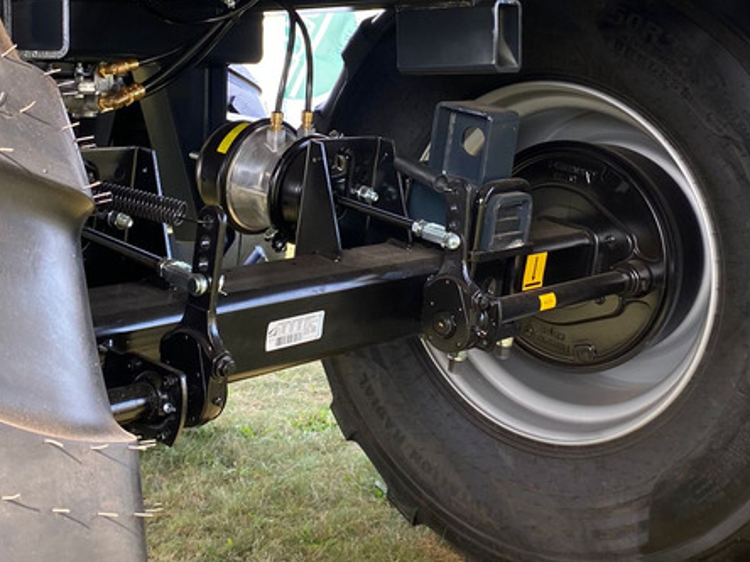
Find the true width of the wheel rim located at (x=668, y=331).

0.69 meters

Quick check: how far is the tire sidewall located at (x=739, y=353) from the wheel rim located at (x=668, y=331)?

0.22 meters

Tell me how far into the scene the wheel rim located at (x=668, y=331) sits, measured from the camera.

3.14 meters

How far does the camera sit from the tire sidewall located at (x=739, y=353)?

2.94 meters

